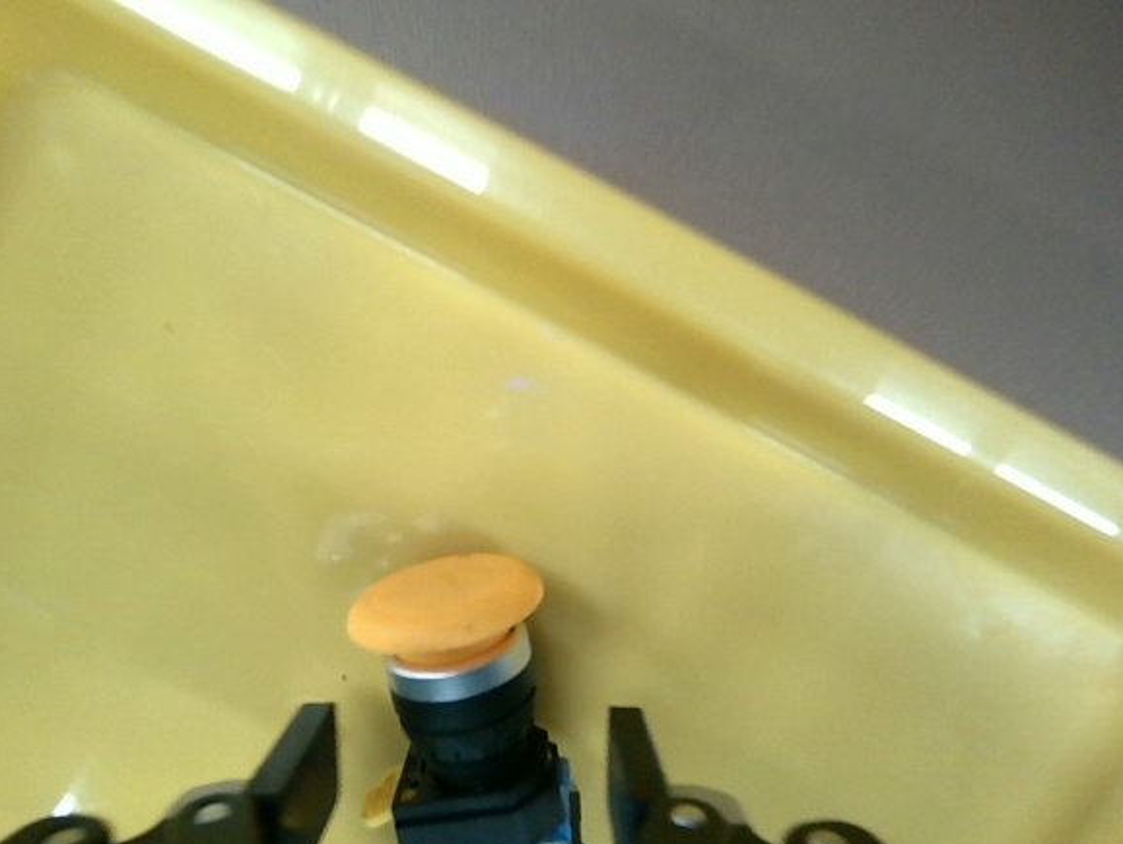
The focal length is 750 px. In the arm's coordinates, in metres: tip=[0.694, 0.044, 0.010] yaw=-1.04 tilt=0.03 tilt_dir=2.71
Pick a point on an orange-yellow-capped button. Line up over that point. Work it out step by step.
Orange-yellow-capped button: pixel (453, 654)
Going straight down, the gripper lands at: (476, 743)
Error right in the image: about -0.003 m
Error up in the image: about 0.026 m
Image right, in the arm's axes = (cos(yaw), sin(yaw)) = (cos(-1.04), sin(-1.04)) = (0.506, -0.862)
Image up, in the arm's axes = (-sin(yaw), cos(yaw)) = (0.862, 0.506)
Move = error right * image right + error up * image up = -0.003 * (0.506, -0.862) + 0.026 * (0.862, 0.506) = (0.021, 0.016) m
New position = tip + move = (0.694, 0.044) + (0.021, 0.016) = (0.715, 0.060) m
Distance to move = sqrt(0.021^2 + 0.016^2) = 0.026 m
Lined up to begin with (within 0.02 m)? 0.026 >= 0.02, so no
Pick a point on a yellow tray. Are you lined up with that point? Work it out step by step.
Yellow tray: pixel (191, 389)
Going straight down, the gripper lands at: (476, 743)
Error right in the image: about -0.062 m
Error up in the image: about 0.077 m
Image right, in the arm's axes = (cos(yaw), sin(yaw)) = (cos(-1.04), sin(-1.04)) = (0.506, -0.862)
Image up, in the arm's axes = (-sin(yaw), cos(yaw)) = (0.862, 0.506)
Move = error right * image right + error up * image up = -0.062 * (0.506, -0.862) + 0.077 * (0.862, 0.506) = (0.035, 0.092) m
New position = tip + move = (0.694, 0.044) + (0.035, 0.092) = (0.729, 0.136) m
Distance to move = sqrt(0.035^2 + 0.092^2) = 0.098 m
Lined up (within 0.02 m)? 0.098 >= 0.02, so no
